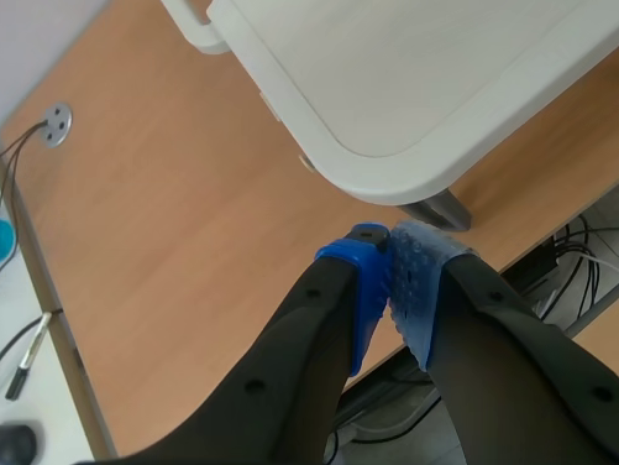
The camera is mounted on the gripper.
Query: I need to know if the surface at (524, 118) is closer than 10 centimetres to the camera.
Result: Nope.
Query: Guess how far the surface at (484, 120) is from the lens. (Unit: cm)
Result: I'd estimate 25.5 centimetres.
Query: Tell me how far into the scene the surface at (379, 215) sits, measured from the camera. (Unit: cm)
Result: 51.1 centimetres, roughly.
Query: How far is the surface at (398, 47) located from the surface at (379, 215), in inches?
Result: Just about 9.6 inches.
